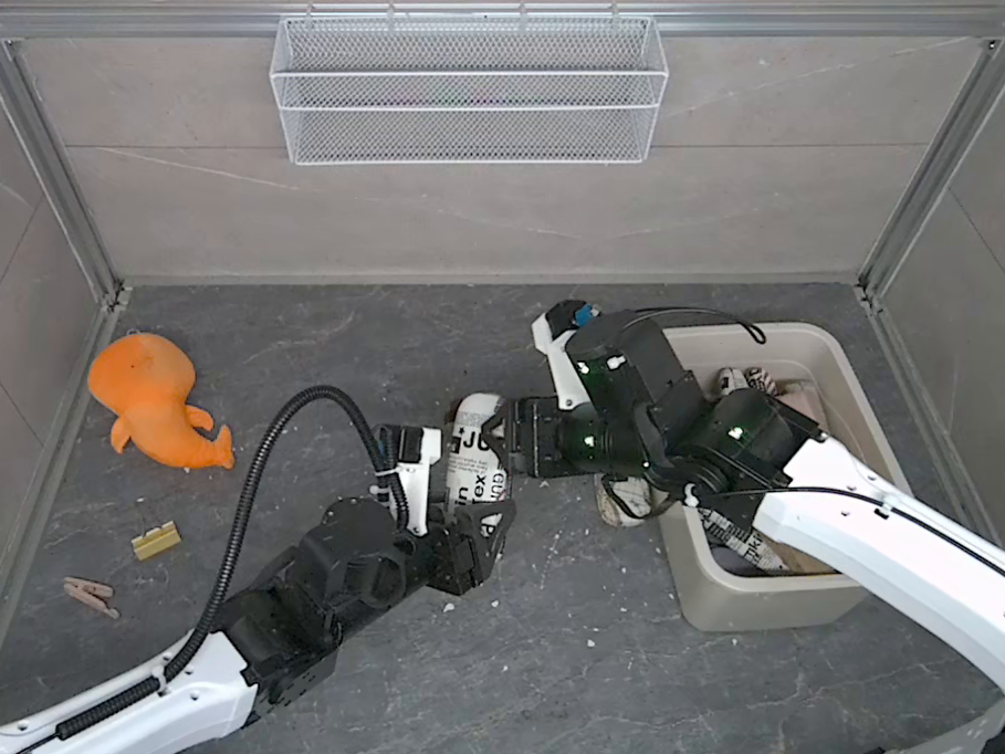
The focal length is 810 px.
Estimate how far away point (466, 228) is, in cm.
119.3
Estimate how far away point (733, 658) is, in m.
0.88
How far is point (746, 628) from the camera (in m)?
0.90
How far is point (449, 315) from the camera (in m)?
1.20
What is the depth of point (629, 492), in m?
0.97
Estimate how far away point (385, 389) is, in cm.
110.3
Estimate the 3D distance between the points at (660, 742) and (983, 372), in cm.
68.4
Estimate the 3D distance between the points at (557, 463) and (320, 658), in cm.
23.7
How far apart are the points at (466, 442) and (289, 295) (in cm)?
56.0
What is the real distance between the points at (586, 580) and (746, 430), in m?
0.47
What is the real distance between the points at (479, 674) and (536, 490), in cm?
22.3
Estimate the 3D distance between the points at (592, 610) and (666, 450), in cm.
42.8
